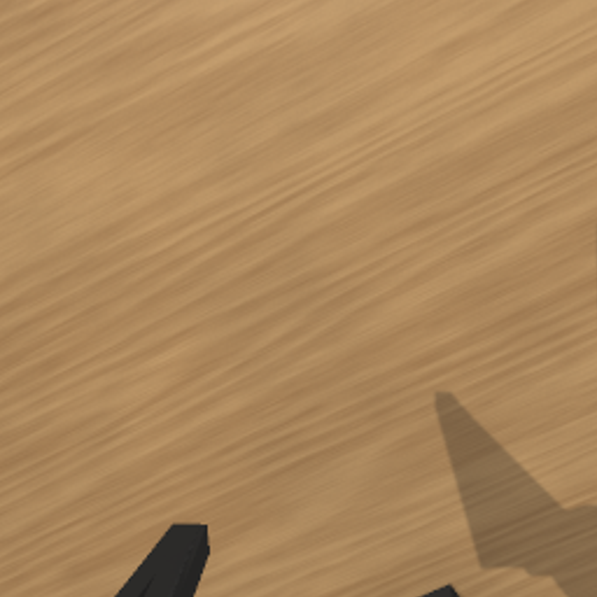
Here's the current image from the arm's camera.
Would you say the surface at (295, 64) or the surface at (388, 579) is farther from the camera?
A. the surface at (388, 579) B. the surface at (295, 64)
A
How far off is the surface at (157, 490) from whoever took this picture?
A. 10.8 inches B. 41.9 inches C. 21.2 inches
A
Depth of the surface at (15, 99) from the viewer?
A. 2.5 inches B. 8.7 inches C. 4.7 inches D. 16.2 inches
B
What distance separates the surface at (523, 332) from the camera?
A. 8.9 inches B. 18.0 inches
A
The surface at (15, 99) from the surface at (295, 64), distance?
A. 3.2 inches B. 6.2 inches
A
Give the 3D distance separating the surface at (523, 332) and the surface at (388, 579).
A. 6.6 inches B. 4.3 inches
B
